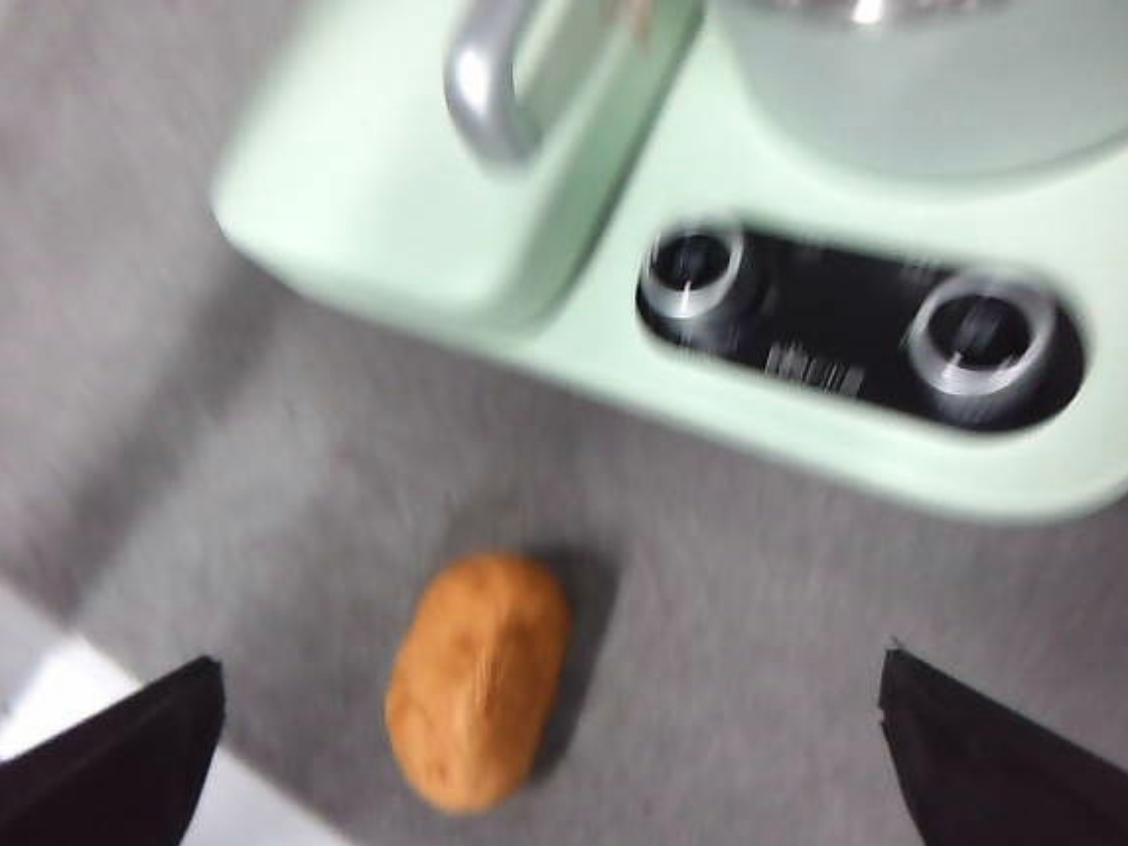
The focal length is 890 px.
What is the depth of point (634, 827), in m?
0.311
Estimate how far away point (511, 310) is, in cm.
30.4
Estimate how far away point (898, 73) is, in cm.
22.0
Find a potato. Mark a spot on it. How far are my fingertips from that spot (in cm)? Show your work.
Where the fingertips would meet: at (557, 684), depth ≈ 12.3 cm
Potato: at (470, 695), depth ≈ 29.7 cm
Ahead = object depth - fingertip depth = 29.7 - 12.3 = 17.4 cm
Right of the fingertips ≈ -2.8 cm
Down from the fingertips ≈ 4.5 cm
Distance = √(ahead² + right² + down²) = √(17.4² + (-2.8)² + 4.5²) = 18.2 cm
